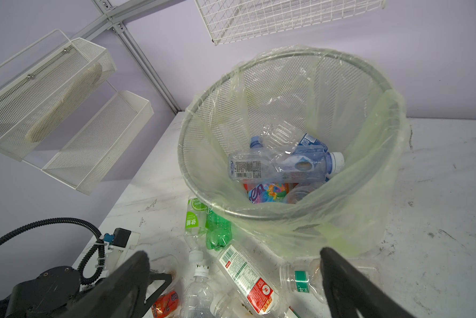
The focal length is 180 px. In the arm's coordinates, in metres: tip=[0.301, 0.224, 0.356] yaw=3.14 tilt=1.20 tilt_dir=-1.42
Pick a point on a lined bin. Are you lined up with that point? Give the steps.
Lined bin: at (223, 111)
Spot straight below the gripper: (296, 301)
Gap right in the image ≈ -0.047 m
Gap up in the image ≈ 0.252 m
Image right, in the arm's axes = (cos(yaw), sin(yaw)) = (cos(3.14), sin(3.14)) = (-1.000, 0.002)
Image up, in the arm's axes = (-sin(yaw), cos(yaw)) = (-0.002, -1.000)
Move = gap right × image right + gap up × image up = -0.047 × (-1.000, 0.002) + 0.252 × (-0.002, -1.000) = (0.046, -0.252) m
Target = tip + move = (0.301, 0.224) + (0.046, -0.252) = (0.347, -0.028) m
Distance to move = √(0.046² + (-0.252)²) = 0.256 m
Lined up (within 0.02 m)? 0.256 ≥ 0.02, so no
